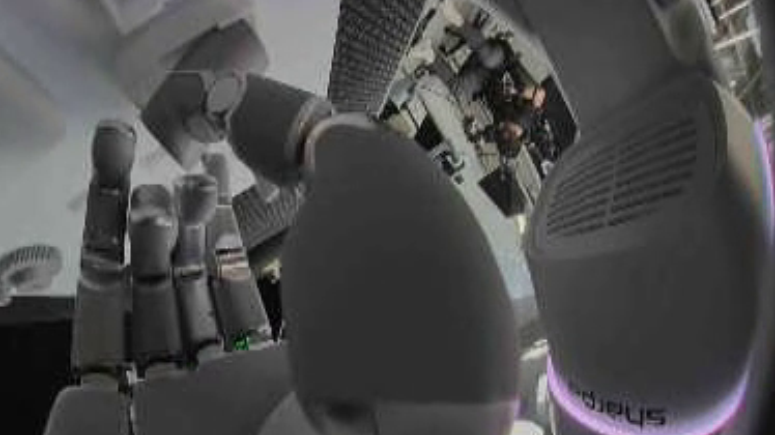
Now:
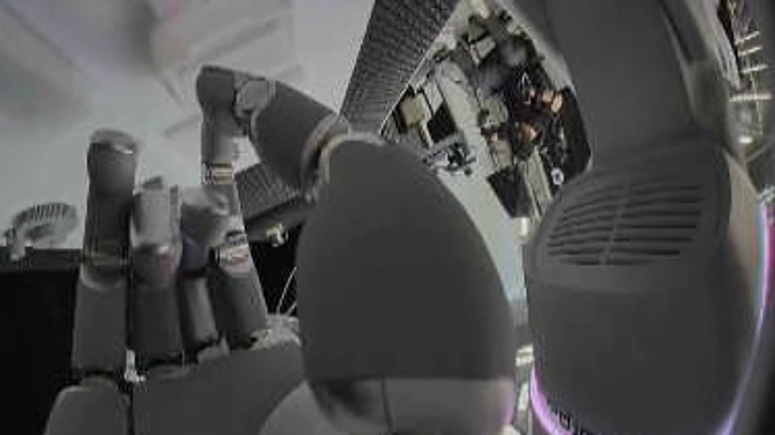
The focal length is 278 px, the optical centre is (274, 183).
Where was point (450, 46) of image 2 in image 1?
[429, 59]
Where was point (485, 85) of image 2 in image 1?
[467, 92]
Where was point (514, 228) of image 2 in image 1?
[511, 228]
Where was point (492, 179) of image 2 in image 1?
[483, 183]
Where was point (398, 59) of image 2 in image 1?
[373, 65]
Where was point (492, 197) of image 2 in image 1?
[485, 200]
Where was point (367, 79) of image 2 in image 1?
[345, 90]
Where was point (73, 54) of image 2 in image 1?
[43, 78]
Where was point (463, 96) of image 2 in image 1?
[446, 106]
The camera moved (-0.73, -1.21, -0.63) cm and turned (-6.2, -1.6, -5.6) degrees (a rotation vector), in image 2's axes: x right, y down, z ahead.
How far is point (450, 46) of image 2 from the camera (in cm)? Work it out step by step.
In image 1: (429, 59)
Lens distortion: too large to triangulate
Depth ≈ 194.7 cm
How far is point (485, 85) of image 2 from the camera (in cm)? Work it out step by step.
In image 1: (467, 92)
Lens distortion: too large to triangulate
Depth ≈ 185.8 cm
